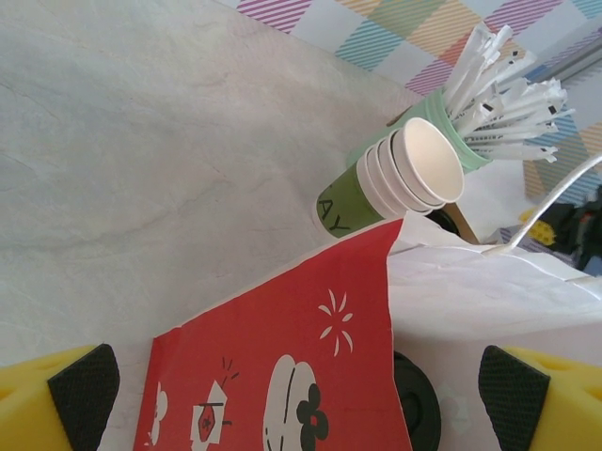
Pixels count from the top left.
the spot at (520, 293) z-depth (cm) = 19
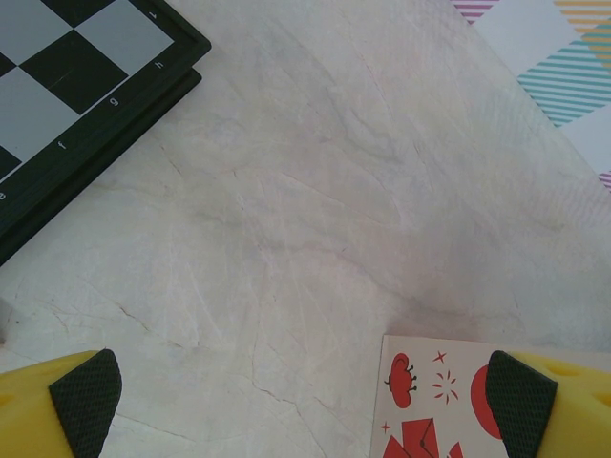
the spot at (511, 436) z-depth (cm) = 8
